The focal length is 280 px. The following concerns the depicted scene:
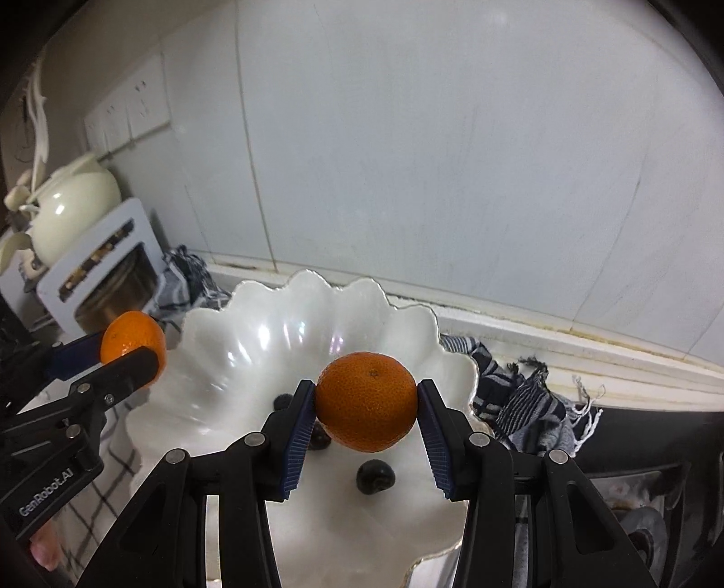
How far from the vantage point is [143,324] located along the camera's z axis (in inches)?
4.54

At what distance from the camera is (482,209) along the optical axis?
19.5 cm

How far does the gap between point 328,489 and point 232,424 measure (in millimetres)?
105

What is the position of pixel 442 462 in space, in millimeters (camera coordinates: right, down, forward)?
(24, 47, 75)

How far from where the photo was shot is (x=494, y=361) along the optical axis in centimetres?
25.4

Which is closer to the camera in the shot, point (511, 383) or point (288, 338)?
point (511, 383)

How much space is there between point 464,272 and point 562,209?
0.108 metres

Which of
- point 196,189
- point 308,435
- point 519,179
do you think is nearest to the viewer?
point 308,435

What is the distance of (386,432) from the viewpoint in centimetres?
10.0

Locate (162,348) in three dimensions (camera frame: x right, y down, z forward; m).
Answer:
(-0.112, 0.020, 0.123)

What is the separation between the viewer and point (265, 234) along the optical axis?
0.279 m

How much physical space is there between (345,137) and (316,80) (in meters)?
0.053

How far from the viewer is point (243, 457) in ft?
0.220

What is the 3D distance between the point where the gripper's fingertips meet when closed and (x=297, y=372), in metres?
0.148

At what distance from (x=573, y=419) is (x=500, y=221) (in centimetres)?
20.9

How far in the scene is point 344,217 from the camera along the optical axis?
23.8cm

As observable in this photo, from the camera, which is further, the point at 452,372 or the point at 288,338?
the point at 288,338

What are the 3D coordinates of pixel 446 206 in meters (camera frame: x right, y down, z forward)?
(0.064, -0.083, 0.203)

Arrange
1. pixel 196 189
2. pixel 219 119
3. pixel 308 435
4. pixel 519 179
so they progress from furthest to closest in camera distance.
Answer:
pixel 196 189 > pixel 219 119 > pixel 519 179 > pixel 308 435

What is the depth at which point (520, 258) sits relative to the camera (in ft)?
0.697

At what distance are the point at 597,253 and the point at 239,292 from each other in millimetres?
337

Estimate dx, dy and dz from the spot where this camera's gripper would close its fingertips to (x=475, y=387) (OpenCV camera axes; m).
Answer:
(0.079, 0.020, 0.058)

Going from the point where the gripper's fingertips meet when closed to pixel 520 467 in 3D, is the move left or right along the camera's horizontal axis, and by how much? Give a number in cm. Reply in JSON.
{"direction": "right", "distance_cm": 4.5}

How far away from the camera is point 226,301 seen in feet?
0.995

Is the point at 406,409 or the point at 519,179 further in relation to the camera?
the point at 519,179

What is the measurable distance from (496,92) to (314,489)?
0.319 metres

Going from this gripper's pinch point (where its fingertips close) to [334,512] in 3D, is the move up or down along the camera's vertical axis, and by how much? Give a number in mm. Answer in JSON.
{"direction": "down", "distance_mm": 119}
